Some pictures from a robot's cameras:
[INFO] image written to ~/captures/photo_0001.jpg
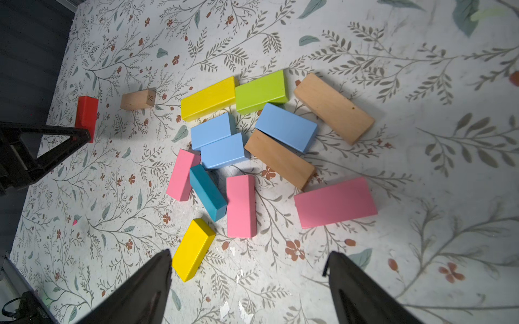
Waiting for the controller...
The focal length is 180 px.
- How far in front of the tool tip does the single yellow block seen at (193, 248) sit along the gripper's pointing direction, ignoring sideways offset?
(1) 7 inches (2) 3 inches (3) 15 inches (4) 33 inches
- 2
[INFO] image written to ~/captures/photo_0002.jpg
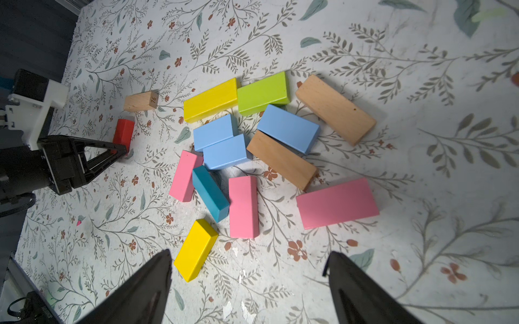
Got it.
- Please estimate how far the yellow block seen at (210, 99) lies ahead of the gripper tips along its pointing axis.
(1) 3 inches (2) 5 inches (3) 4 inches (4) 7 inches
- 4
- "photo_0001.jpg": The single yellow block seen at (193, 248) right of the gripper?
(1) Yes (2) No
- 2
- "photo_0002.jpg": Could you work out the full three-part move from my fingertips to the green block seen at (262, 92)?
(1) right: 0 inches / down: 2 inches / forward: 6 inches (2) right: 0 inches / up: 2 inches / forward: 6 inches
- 2
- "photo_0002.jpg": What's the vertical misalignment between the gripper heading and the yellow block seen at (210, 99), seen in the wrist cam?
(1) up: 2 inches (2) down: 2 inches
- 1
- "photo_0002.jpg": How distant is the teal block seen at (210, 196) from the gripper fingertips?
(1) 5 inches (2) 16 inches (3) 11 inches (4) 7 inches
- 1
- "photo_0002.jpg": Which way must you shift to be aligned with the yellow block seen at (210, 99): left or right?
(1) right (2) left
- 2
